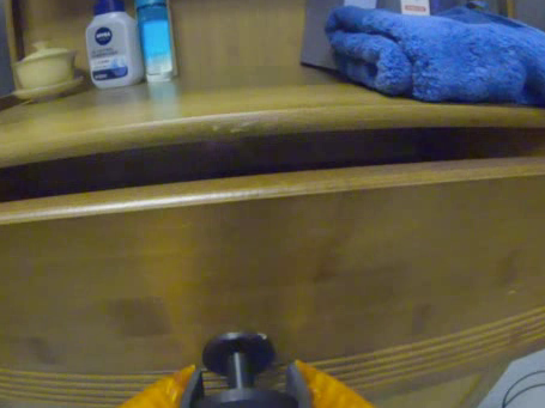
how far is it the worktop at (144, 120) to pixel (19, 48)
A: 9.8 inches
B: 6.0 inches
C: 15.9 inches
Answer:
C
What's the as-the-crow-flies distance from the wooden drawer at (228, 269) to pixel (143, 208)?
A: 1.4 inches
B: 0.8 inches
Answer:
A
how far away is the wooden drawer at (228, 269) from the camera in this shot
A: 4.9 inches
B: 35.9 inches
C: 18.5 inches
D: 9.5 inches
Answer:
A
